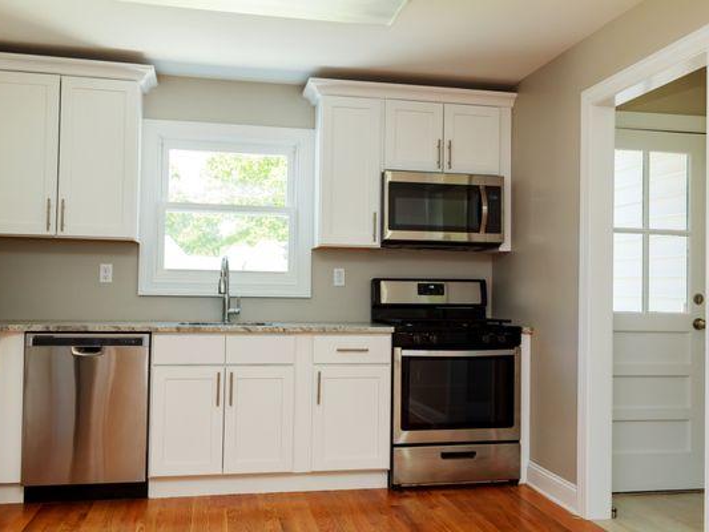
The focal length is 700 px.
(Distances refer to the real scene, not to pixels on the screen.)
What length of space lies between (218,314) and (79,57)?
1.59 metres

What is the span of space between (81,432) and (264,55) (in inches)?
83.1

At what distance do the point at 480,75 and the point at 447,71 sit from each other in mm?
208

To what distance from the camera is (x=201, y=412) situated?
3.47 meters

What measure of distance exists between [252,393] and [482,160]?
73.6 inches

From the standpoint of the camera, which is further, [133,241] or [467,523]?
[133,241]

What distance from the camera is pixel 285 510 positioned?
3.32m

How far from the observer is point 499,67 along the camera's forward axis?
3840 mm

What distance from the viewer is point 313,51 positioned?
142 inches

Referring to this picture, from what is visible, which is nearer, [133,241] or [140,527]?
[140,527]

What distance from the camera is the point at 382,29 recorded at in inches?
131

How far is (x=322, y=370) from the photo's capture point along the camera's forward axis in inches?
142

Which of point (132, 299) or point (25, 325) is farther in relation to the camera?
point (132, 299)

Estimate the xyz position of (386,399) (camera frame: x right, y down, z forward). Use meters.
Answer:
(0.17, 0.70, 3.66)

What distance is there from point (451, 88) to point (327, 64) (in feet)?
2.43

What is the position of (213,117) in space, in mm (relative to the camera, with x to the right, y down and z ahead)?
(-824, -867, 4086)

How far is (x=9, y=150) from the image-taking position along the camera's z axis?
3600 mm

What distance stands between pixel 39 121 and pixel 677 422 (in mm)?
3713

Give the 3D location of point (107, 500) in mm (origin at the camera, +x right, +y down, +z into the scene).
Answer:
(-1197, 1136, 3391)

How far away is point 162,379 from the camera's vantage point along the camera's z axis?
3444mm

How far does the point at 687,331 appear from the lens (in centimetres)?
372
